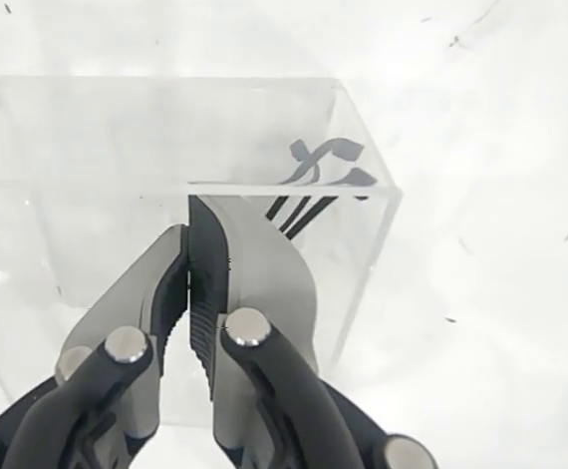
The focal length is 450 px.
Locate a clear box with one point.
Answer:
(148, 88)

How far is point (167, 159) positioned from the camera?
0.118m

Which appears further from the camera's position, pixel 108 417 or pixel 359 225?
pixel 359 225

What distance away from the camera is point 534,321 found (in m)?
0.182

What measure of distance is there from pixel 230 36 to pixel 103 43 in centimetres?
3.0

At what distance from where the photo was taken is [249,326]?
0.285 ft

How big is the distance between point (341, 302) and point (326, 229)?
36 millimetres

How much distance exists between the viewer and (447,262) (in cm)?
15.7

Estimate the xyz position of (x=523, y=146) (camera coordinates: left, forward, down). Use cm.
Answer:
(-5.9, 13.0, -2.3)

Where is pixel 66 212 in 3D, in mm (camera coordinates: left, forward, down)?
(67, 126, -7)

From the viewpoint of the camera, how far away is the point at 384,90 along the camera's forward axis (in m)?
0.114

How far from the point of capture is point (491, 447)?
25.1 centimetres

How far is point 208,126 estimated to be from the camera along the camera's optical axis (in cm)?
11.3

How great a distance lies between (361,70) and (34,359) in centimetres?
16.9

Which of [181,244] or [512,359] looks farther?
[512,359]

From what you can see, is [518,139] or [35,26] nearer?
[35,26]

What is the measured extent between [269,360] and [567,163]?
0.100 meters

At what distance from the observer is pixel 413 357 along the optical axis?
0.632 ft
